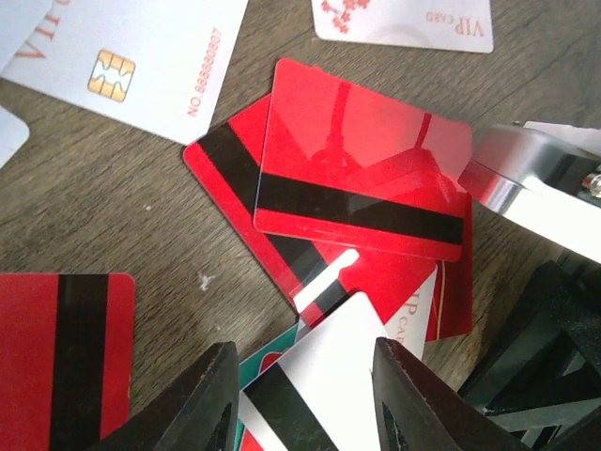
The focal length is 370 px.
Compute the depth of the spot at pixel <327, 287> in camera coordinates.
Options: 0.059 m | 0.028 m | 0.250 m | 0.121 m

0.121 m

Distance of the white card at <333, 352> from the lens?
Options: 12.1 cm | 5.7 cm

12.1 cm

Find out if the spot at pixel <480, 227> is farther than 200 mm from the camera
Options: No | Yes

No

